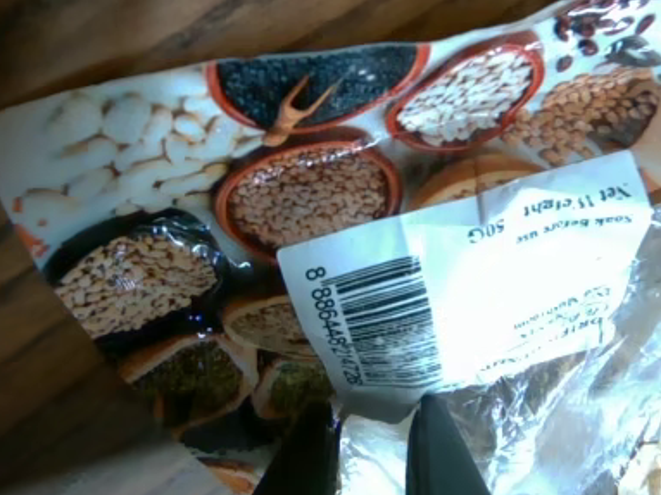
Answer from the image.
If you measured the white barcode label at (449, 294) with a tape, what would you get along its longest side? Report lengths in inches. -> 2.2
Please report the distance between the lens and the white barcode label at (449, 294). Report lengths in inches. -> 3.2
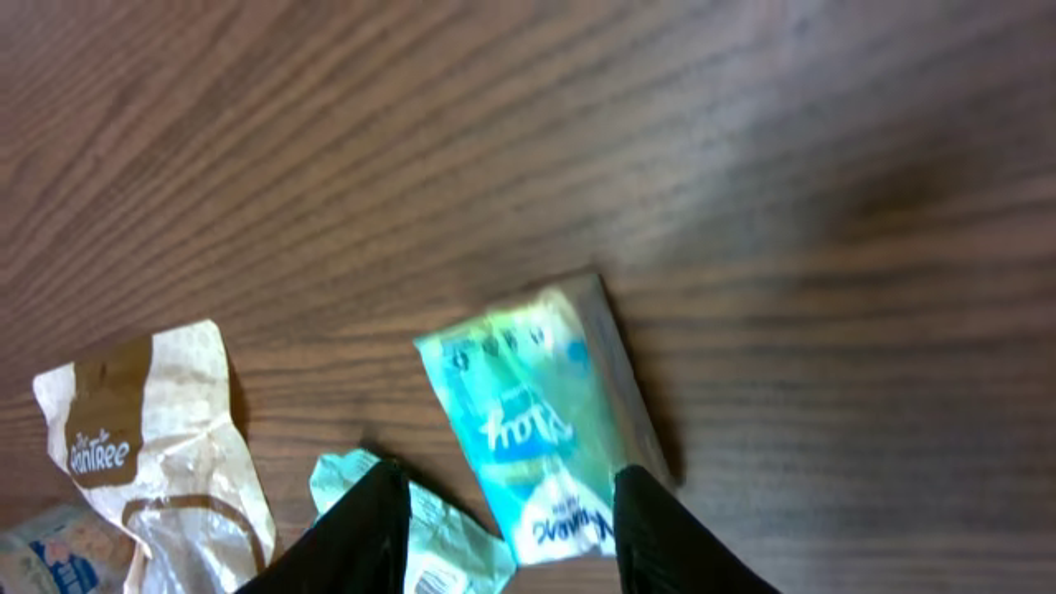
If you measured the teal packet at (525, 365) with a tape, what would you get along its longest side? Report lengths in inches. -> 2.8
Please report the distance between the lens and the teal packet at (525, 365). Report lengths in inches. -> 5.5
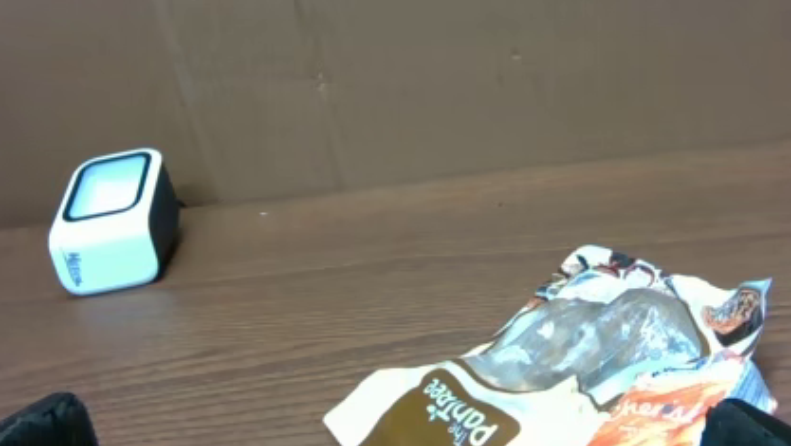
Please report the distance between the lens and the white barcode scanner. Report lengths in inches. -> 20.6
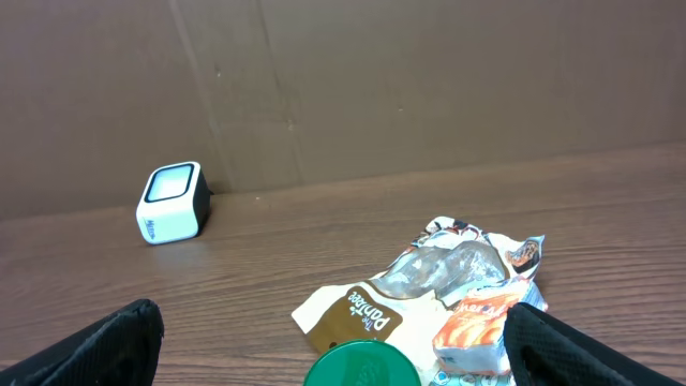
Please report the distance between the lens and the white barcode scanner. Report lengths in inches. -> 20.6
